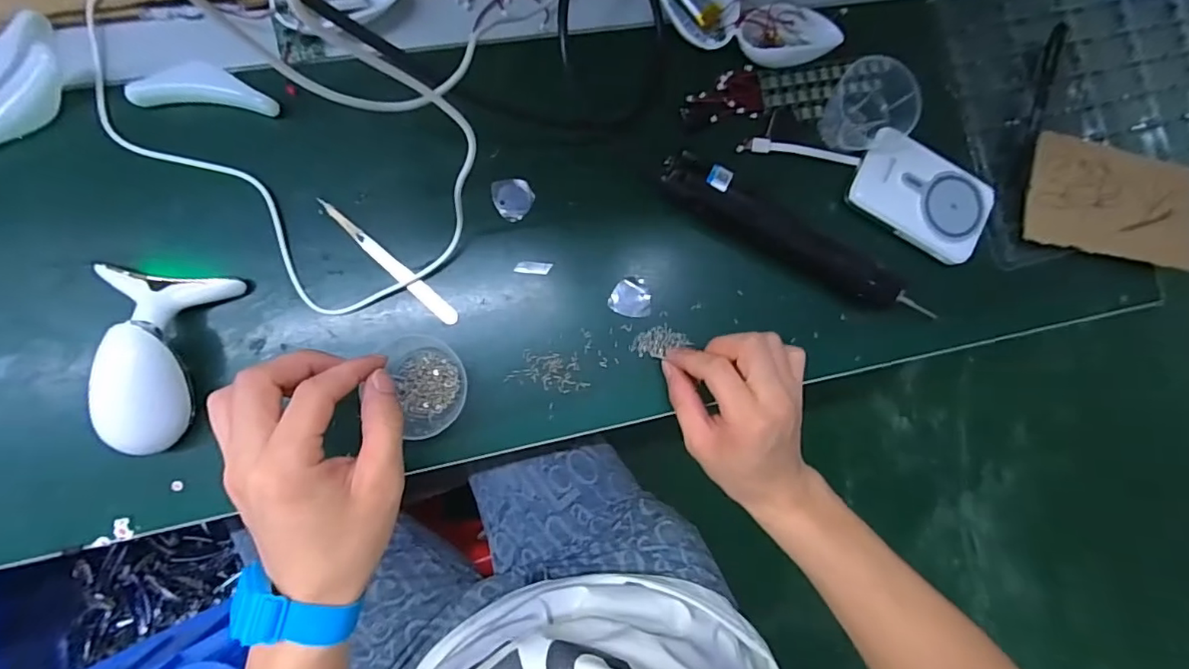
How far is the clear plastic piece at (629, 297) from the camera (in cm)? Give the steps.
Edge pixels: (607, 299), (651, 299)
Real size across the line of sight ≈ 3.4 cm
Apparent size = 651 − 607 = 44 px
Focal length ≈ 550 px
Distance = focal length × real size ÷ apparent size = 550 × 3.4 ÷ 44 = 42.5 cm
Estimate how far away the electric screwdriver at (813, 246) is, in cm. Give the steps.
Edge pixels: (672, 154), (935, 318)
Real size across the line of sight ≈ 23.7 cm
Apparent size = √((935 − 672)² + (318 − 154)²) = 310 px
Distance = focal length × real size ÷ apparent size = 550 × 23.7 ÷ 310 = 42.0 cm
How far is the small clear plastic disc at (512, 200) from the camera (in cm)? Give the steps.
Edge pixels: (491, 198), (535, 198)
Real size across the line of sight ≈ 3.3 cm
Apparent size = 535 − 491 = 44 px
Distance = focal length × real size ÷ apparent size = 550 × 3.3 ÷ 44 = 41.2 cm
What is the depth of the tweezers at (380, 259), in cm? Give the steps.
Edge pixels: (318, 198), (456, 322)
Real size across the line of sight ≈ 13.1 cm
Apparent size = √((456 − 318)² + (322 − 198)²) = 186 px
Distance = focal length × real size ÷ apparent size = 550 × 13.1 ÷ 186 = 38.7 cm
